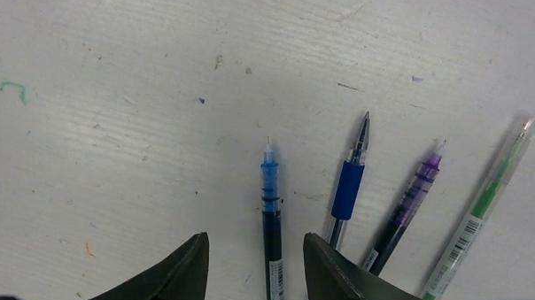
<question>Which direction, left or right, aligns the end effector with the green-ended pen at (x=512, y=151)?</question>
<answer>Right, no doubt.</answer>
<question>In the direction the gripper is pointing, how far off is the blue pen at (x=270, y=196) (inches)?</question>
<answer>Roughly 1in ahead of the tips.</answer>
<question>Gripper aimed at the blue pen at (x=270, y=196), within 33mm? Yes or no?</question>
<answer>yes</answer>
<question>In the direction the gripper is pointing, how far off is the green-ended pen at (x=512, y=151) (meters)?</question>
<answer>0.04m in the pointing direction.</answer>
